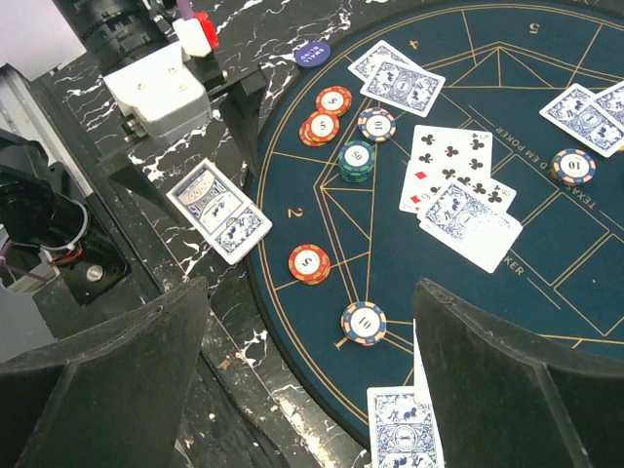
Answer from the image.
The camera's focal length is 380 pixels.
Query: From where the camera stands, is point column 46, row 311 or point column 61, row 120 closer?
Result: Point column 46, row 311.
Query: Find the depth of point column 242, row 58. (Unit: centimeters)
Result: 52.7 cm.
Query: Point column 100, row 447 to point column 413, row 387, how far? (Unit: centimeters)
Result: 33.2 cm.
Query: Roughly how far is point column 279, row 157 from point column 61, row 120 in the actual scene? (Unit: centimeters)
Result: 32.8 cm.
